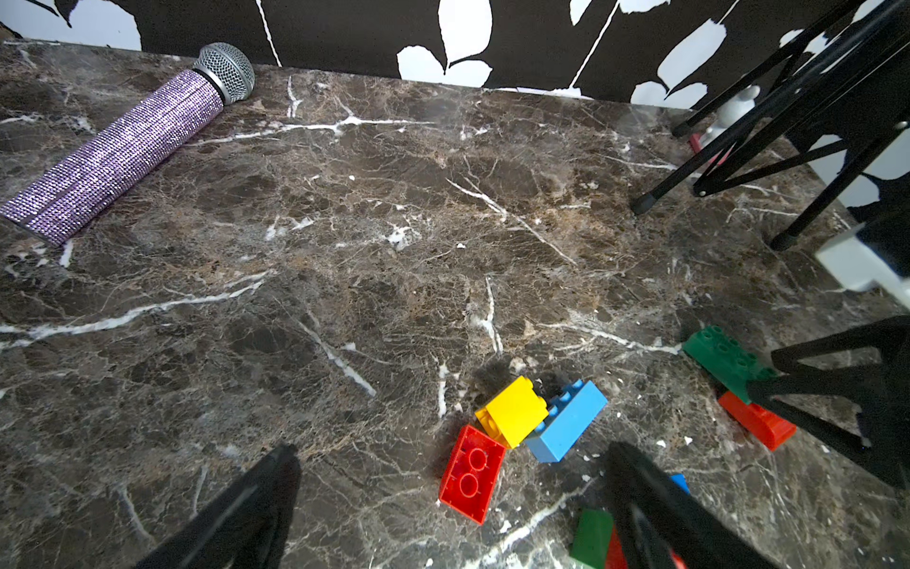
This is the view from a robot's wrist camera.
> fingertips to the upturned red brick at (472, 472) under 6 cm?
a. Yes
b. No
b. No
